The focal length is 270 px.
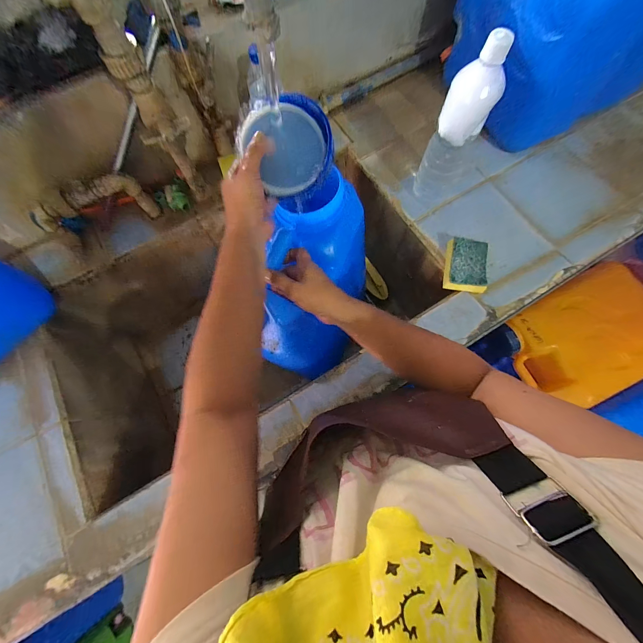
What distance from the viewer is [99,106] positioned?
0.450 meters

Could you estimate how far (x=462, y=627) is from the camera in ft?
0.353

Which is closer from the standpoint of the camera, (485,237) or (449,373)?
(449,373)

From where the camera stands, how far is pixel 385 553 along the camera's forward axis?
0.130 m

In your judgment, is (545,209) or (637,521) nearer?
(637,521)

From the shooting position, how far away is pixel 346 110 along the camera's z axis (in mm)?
656

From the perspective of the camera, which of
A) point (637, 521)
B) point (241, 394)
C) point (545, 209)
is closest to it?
point (637, 521)

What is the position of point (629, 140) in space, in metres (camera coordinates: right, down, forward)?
(0.674, -0.396, 0.596)

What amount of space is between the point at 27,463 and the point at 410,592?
2.112 feet

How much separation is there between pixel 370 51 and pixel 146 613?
0.951 m

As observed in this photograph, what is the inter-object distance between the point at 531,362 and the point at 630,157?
0.539 meters

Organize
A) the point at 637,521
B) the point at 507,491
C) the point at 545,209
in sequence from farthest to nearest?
the point at 545,209 → the point at 507,491 → the point at 637,521

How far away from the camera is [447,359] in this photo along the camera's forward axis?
0.333m

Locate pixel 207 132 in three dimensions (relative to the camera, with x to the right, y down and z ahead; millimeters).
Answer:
(-235, -388, 561)

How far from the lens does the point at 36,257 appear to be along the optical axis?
564mm

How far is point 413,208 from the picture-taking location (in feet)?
1.935

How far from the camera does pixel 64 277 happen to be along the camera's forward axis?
571mm

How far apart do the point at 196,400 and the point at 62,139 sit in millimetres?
545

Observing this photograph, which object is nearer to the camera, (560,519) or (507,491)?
(560,519)

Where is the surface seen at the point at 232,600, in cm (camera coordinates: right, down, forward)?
(-5.1, 16.2, 15.8)

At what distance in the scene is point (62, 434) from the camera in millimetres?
468

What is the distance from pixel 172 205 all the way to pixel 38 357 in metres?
0.379

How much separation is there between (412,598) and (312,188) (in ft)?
1.257
